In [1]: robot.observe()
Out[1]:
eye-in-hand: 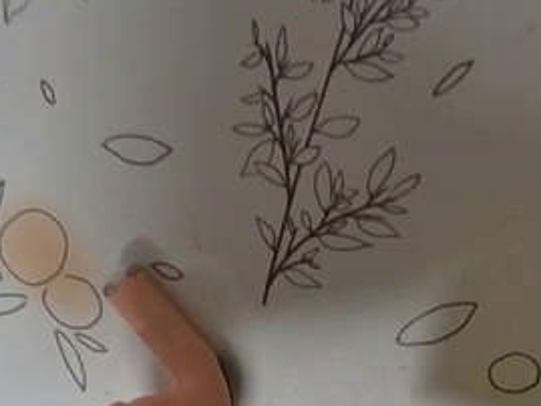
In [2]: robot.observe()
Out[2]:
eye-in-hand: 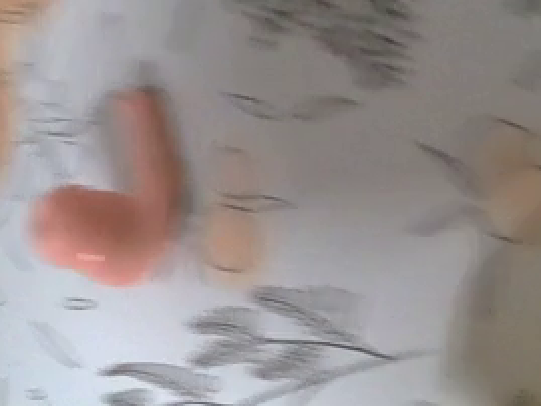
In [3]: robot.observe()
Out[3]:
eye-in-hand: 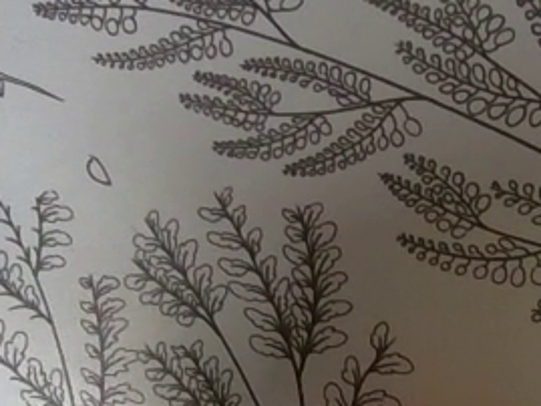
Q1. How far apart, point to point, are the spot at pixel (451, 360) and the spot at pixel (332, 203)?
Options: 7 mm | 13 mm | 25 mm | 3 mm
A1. 25 mm

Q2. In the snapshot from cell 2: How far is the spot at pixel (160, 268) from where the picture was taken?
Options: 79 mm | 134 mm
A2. 134 mm

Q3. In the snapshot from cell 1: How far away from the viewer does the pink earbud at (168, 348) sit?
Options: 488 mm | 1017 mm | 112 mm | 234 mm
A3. 112 mm

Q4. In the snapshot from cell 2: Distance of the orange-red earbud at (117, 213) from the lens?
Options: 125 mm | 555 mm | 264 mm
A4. 125 mm

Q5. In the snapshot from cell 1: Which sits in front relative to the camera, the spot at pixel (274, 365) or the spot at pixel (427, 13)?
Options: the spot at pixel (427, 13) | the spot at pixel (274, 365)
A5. the spot at pixel (427, 13)

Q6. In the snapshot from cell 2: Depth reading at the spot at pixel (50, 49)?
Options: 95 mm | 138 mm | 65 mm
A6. 138 mm

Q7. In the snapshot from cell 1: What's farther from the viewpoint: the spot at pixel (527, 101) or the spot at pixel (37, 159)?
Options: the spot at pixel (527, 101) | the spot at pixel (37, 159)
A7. the spot at pixel (37, 159)

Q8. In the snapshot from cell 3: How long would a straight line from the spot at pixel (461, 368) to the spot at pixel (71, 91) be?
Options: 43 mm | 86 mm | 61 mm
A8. 61 mm

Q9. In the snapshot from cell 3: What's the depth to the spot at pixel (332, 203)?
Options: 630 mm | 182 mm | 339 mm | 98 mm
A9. 98 mm

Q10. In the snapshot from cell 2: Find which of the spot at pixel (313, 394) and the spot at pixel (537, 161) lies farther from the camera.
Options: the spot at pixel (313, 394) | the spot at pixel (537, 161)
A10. the spot at pixel (313, 394)

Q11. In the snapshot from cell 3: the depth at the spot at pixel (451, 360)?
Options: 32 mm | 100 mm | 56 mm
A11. 100 mm

